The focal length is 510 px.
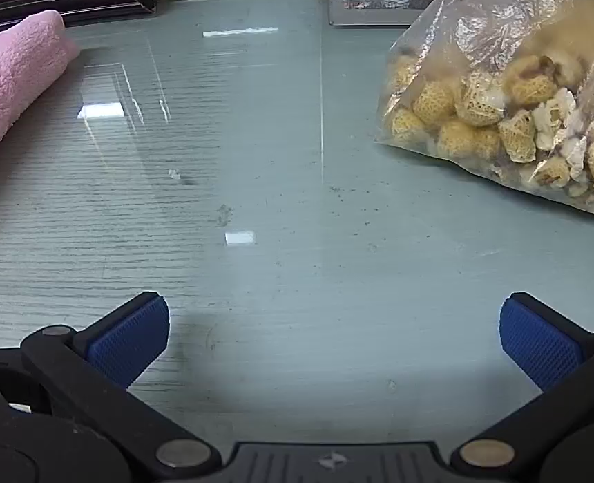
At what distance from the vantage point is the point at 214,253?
18.7cm

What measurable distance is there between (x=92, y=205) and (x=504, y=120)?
17.0 cm

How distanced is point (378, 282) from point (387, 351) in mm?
28

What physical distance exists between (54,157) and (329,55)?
0.166 meters

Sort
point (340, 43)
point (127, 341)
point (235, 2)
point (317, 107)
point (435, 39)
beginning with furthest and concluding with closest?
point (235, 2) > point (340, 43) > point (317, 107) > point (435, 39) > point (127, 341)

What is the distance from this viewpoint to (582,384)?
0.225 ft

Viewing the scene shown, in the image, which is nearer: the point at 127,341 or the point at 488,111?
the point at 127,341

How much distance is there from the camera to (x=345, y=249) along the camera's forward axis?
185 mm

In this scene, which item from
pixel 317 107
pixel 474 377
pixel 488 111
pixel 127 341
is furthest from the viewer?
pixel 317 107

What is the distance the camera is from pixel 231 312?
0.168 metres

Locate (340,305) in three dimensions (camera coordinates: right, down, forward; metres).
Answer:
(0.014, 0.021, 0.168)

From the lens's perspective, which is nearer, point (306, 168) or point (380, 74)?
point (306, 168)

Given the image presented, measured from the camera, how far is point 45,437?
0.191 ft

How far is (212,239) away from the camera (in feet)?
0.629

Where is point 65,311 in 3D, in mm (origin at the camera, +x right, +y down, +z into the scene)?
(-83, 26, 170)

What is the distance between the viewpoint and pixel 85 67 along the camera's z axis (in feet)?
0.991

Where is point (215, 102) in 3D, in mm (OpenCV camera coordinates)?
(-44, -72, 260)

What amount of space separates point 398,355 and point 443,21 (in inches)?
5.31

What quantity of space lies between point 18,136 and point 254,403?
0.672 feet

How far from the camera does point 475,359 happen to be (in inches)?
5.83

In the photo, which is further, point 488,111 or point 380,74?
point 380,74

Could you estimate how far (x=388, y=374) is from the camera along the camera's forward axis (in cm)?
14.8

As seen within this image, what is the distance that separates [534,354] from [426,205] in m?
0.100
